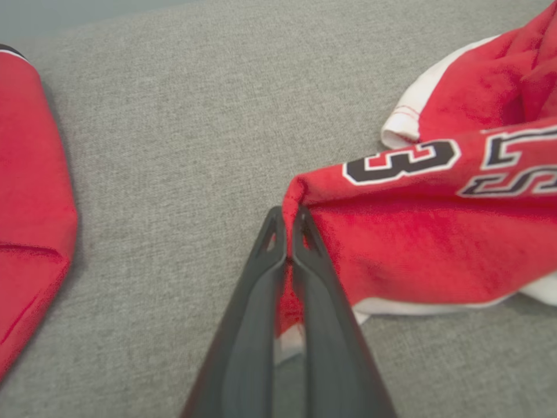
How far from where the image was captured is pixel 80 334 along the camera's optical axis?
0.095 metres

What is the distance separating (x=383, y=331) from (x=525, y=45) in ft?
0.513

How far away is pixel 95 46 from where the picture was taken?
0.185 meters

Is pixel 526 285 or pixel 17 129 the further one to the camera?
pixel 17 129

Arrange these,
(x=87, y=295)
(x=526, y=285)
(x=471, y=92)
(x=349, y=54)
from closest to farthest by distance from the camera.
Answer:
(x=526, y=285) < (x=87, y=295) < (x=471, y=92) < (x=349, y=54)

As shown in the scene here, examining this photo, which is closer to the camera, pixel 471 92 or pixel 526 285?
pixel 526 285

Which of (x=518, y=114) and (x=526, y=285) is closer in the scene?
(x=526, y=285)

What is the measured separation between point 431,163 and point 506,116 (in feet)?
0.240

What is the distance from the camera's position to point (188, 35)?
0.183m

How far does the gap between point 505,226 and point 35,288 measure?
15.5 centimetres

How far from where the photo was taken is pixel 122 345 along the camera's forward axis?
0.093 meters

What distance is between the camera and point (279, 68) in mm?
157

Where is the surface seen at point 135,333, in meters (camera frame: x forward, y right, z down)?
(0.095, -0.048, 0.041)

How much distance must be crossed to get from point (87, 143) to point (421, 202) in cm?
14.9

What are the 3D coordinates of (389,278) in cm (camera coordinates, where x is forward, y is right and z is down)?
(8.8, 3.5, 2.2)

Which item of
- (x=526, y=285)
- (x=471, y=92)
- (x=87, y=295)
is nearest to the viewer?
(x=526, y=285)

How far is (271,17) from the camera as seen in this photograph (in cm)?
19.1

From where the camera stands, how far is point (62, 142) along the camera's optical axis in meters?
0.137

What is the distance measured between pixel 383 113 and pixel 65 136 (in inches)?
6.23

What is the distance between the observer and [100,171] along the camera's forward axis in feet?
0.417

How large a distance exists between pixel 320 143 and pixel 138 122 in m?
0.091

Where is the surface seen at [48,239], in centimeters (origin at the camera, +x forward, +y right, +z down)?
(9.9, -8.1, 1.1)

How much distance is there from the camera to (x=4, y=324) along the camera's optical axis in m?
0.093
